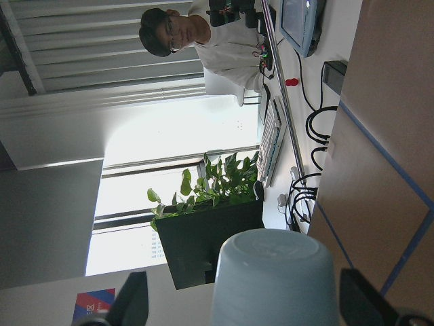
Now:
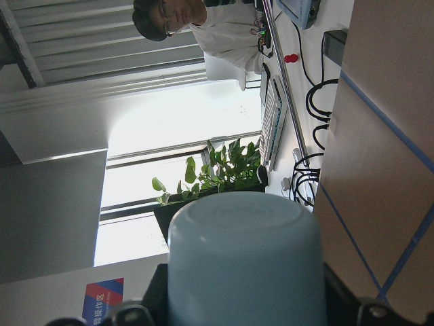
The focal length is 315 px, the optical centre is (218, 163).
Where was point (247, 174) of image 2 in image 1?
[242, 189]
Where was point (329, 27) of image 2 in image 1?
[329, 57]
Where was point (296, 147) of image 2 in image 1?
[294, 165]
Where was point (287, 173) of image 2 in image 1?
[283, 190]
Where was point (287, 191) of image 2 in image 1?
[283, 207]
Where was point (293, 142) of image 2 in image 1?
[291, 160]
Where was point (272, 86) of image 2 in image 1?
[272, 106]
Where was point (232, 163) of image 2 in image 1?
[228, 177]
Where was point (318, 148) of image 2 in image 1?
[315, 168]
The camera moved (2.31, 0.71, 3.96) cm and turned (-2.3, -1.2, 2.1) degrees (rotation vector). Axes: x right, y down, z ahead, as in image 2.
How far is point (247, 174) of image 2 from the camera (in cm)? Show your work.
In image 1: (242, 189)
Lens distortion: small
With the camera's turn undone = (242, 189) rotated by (2.3, 1.2, -2.1) degrees = (249, 175)
Parallax in x = 249 − 247 = 2 px, too small to triangulate
Depth by eye ≈ 293.2 cm
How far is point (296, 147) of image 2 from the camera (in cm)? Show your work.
In image 1: (294, 165)
Lens distortion: small
With the camera's turn undone = (294, 165) rotated by (2.3, 1.2, -2.1) degrees = (301, 149)
Parallax in x = 301 − 296 = 5 px, too small to triangulate
Depth by eye ≈ 96.8 cm
